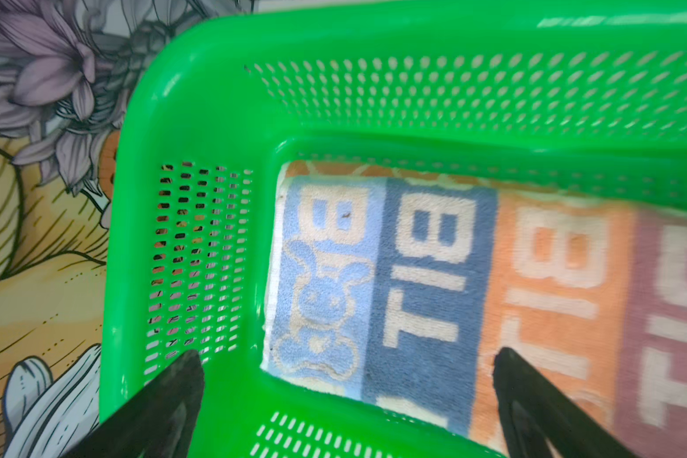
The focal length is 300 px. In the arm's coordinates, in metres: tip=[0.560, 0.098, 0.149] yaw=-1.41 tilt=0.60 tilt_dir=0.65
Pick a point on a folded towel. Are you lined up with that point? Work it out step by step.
Folded towel: at (441, 301)
Spot straight below the gripper: (392, 299)
Offset right in the image ≈ 0.027 m
Offset up in the image ≈ 0.000 m
Image right, in the arm's axes = (cos(yaw), sin(yaw)) = (cos(-1.41), sin(-1.41)) = (0.160, -0.987)
Image up, in the arm's axes = (-sin(yaw), cos(yaw)) = (0.987, 0.160)
Move = offset right · image right + offset up · image up = 0.027 · (0.160, -0.987) + 0.000 · (0.987, 0.160) = (0.004, -0.027) m
Target = tip + move = (0.560, 0.098) + (0.004, -0.027) = (0.564, 0.071) m
Distance to move = √(0.004² + (-0.027)²) = 0.027 m
Lined up (within 0.02 m)? 0.027 ≥ 0.02, so no
